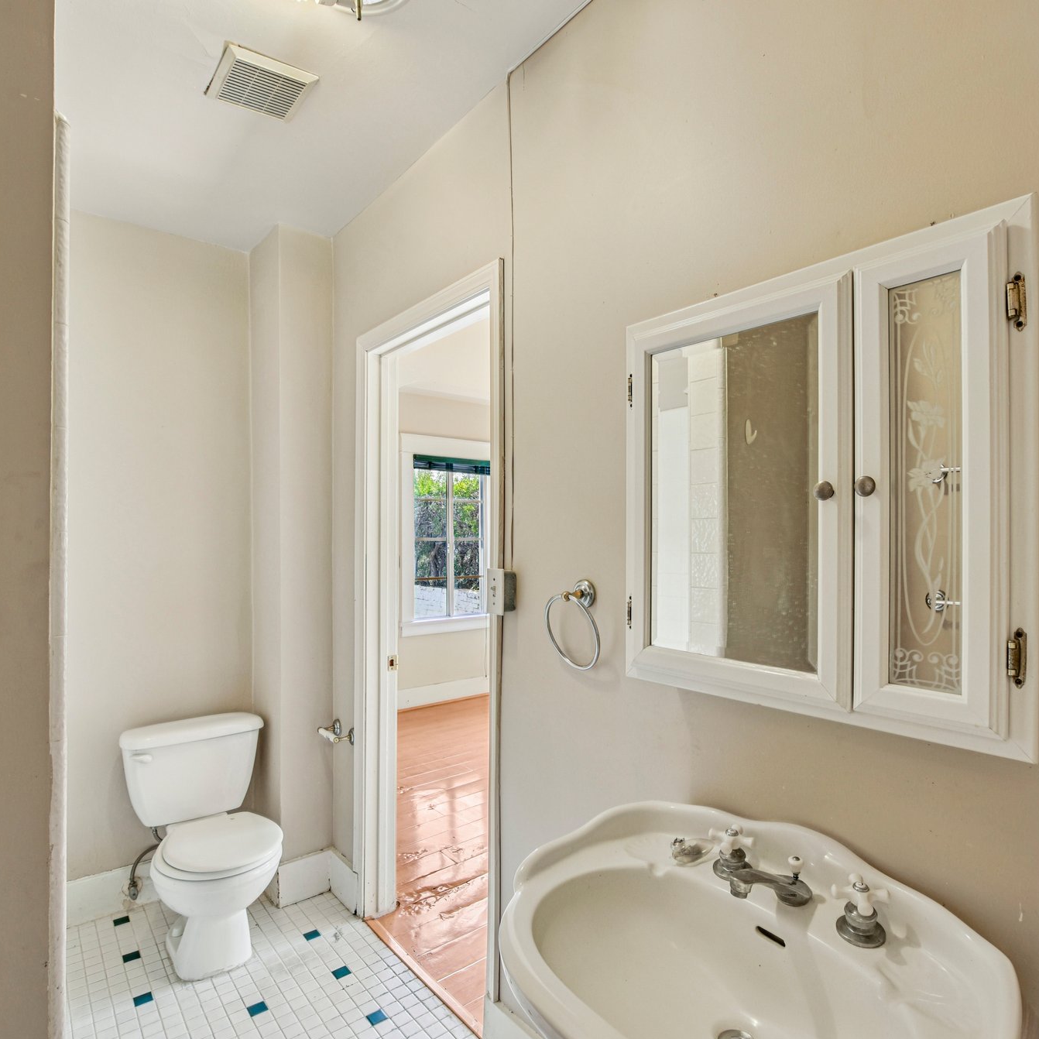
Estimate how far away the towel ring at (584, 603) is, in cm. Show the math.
Opposite edges: (580, 580), (588, 670)
Actual size ~ 19.7 cm
Size in the image = sqrt((588 - 580)**2 + (670 - 580)**2) = 90 px
Focal length ~ 620 px
Distance from the camera = focal length * actual size / size in the image = 620 * 19.7 / 90 = 135.7 cm
